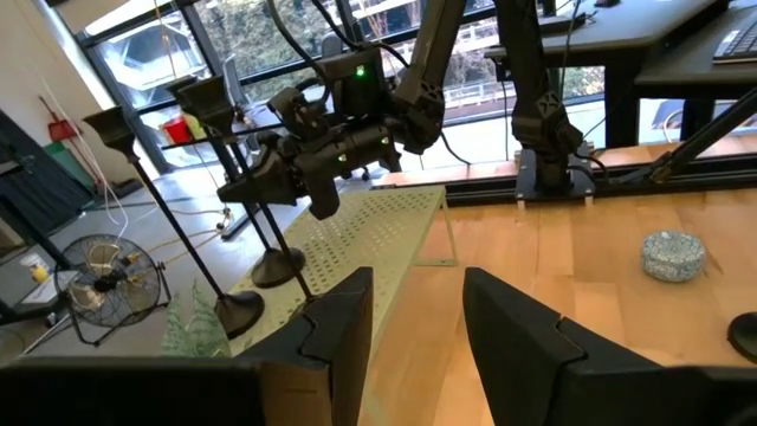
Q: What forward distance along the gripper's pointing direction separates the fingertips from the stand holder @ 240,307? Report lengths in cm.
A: 25.2cm ahead.
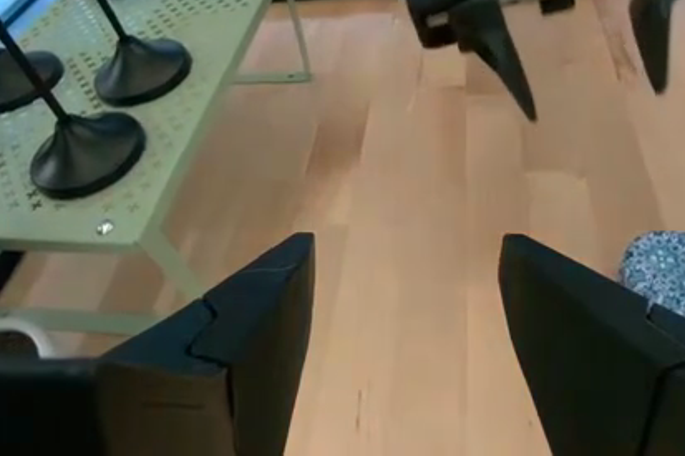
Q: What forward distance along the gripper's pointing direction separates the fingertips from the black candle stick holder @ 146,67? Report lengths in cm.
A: 26.8cm ahead.
